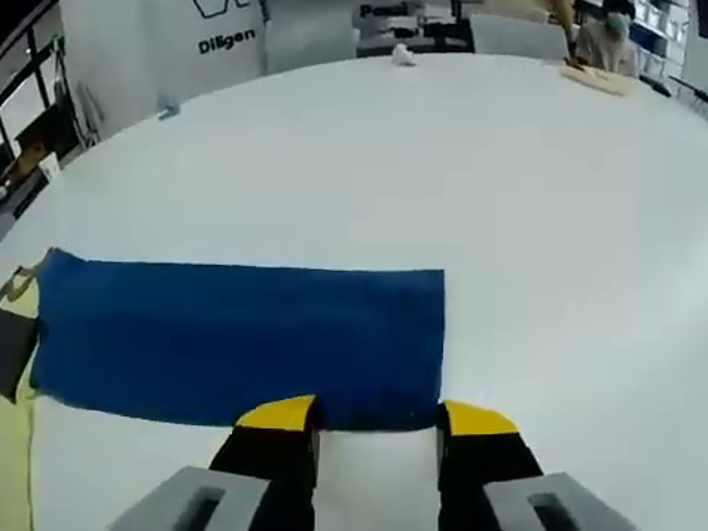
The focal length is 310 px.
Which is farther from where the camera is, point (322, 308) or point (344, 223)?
point (344, 223)

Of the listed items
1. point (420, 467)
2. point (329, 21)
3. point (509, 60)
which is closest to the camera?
point (420, 467)

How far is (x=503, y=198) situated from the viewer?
0.217m

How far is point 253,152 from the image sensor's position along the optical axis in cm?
34.1

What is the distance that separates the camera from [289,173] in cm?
28.6

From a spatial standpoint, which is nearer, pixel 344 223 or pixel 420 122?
pixel 344 223

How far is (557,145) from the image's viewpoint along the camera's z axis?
27.8 cm

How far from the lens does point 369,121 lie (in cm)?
36.0

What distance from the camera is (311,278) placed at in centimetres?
18.3

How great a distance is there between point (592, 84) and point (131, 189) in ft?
3.233

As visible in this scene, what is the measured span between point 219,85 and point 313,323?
2643 millimetres

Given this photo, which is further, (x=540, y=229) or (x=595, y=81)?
(x=595, y=81)

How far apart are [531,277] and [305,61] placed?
5.398 ft

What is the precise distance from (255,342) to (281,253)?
0.229 feet

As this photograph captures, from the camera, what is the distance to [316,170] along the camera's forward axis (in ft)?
0.928

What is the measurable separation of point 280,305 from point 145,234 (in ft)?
0.624

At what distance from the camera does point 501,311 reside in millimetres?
150

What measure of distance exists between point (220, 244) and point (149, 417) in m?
0.135

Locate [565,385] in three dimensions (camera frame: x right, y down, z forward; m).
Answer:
(0.097, 0.057, 0.114)

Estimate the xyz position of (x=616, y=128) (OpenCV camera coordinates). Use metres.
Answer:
(0.394, -0.206, 0.316)

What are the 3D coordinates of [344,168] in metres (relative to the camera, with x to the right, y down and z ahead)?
(-0.009, -0.088, 0.276)

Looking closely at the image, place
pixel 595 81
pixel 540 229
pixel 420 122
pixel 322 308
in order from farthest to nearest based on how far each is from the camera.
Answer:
pixel 595 81 → pixel 420 122 → pixel 540 229 → pixel 322 308

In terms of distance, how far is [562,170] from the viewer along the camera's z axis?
238 mm
